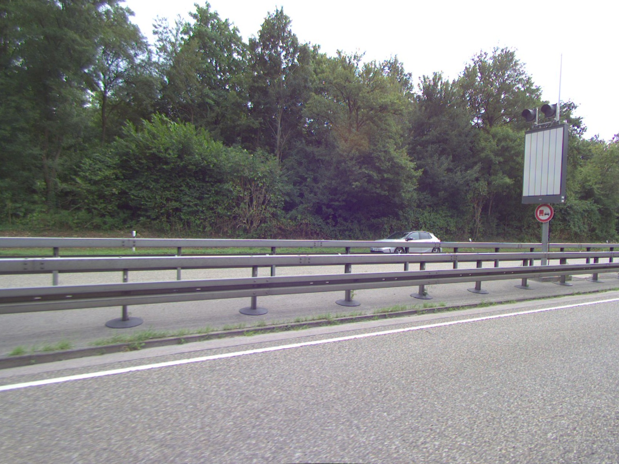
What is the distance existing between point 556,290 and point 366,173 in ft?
59.8

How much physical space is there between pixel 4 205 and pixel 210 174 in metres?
10.0

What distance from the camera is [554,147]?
38.2 feet

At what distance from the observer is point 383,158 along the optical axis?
26.0m

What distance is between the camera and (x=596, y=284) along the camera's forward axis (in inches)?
438

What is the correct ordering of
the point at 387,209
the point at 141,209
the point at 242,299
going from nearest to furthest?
the point at 242,299 < the point at 141,209 < the point at 387,209

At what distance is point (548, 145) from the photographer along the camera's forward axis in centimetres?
1178

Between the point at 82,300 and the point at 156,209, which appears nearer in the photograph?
the point at 82,300

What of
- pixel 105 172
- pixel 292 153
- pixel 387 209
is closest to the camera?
pixel 105 172

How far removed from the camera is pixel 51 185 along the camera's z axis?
2111 cm

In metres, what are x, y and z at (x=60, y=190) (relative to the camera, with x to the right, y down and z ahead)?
(-14.15, -2.25, 22.47)

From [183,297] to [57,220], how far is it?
1912 cm

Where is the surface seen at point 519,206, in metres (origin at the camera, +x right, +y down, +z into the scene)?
(21.76, -2.51, 38.41)

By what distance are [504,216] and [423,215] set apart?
1252 centimetres

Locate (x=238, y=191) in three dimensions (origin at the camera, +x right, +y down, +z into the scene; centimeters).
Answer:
(-433, -237, 2352)

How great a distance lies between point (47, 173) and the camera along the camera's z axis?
20.8m

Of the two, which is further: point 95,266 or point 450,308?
point 450,308

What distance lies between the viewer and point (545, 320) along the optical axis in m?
6.46

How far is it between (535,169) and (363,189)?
15233mm

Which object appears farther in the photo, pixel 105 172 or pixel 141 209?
pixel 141 209

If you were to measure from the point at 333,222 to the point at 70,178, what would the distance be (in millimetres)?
16980

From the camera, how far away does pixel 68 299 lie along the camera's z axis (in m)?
5.19

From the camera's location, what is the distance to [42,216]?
2056cm
